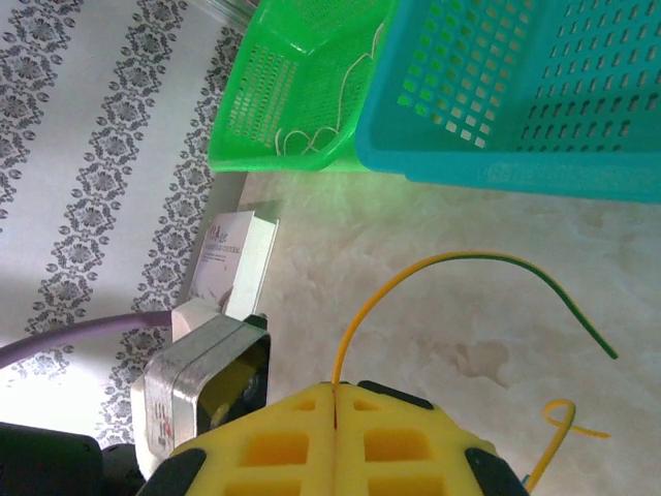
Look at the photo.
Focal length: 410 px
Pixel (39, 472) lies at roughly 159 millimeters from the camera.
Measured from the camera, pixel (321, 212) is 478 millimeters away.
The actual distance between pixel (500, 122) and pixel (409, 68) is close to 80 millimeters.
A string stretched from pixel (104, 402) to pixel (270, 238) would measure 412 millimeters.
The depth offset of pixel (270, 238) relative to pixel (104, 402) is -115 millimeters.
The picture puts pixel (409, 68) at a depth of 265 millimeters.
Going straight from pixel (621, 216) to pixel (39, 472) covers 305 millimeters.
